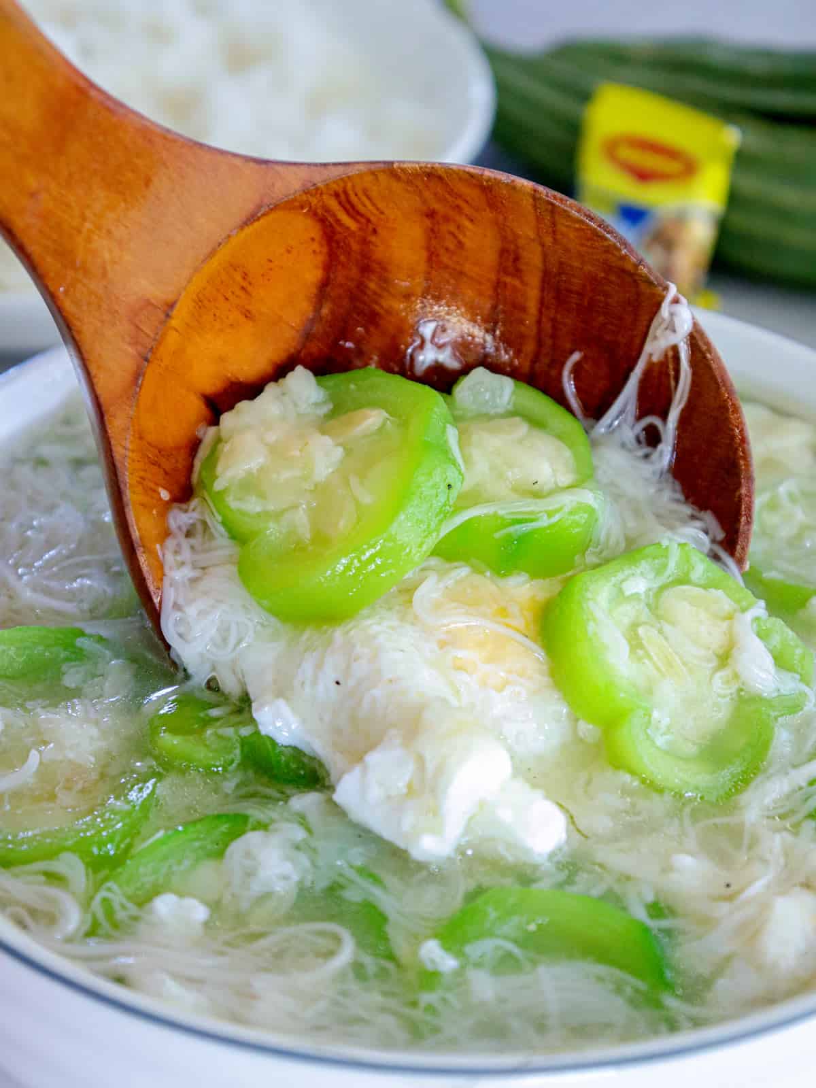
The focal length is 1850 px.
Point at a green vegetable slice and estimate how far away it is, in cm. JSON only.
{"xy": [338, 496], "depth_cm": 32.4}
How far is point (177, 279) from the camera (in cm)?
32.4
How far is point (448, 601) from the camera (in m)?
0.33
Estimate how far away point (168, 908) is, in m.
0.29
